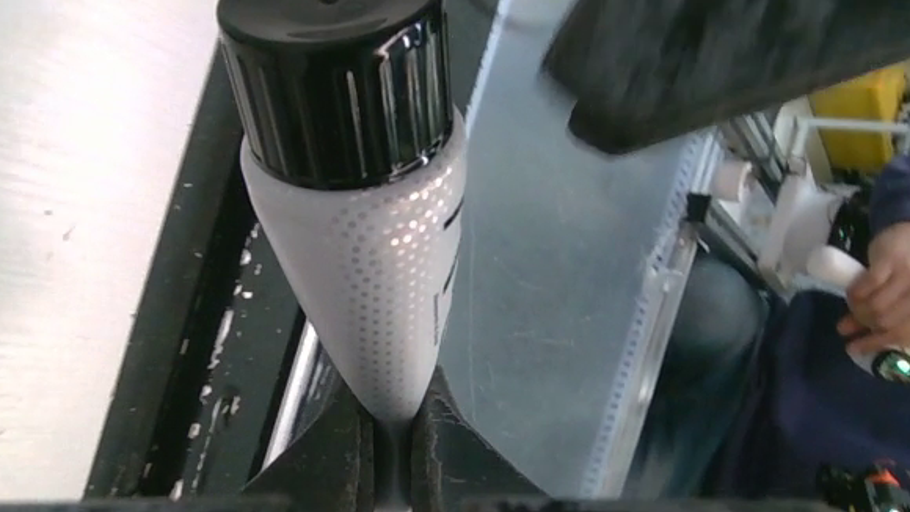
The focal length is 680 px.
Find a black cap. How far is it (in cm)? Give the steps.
Position in the image: (330, 14)
Edges: (229, 75), (447, 59)
Apparent size = √((447 - 229)² + (75 - 59)²) = 219 px
True size ≈ 2.3 cm
Depth = focal length · true size / apparent size = 680 · 2.3 / 219 = 7.1 cm
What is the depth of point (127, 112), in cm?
25.0
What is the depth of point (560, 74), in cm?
6.2
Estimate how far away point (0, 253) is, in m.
0.228
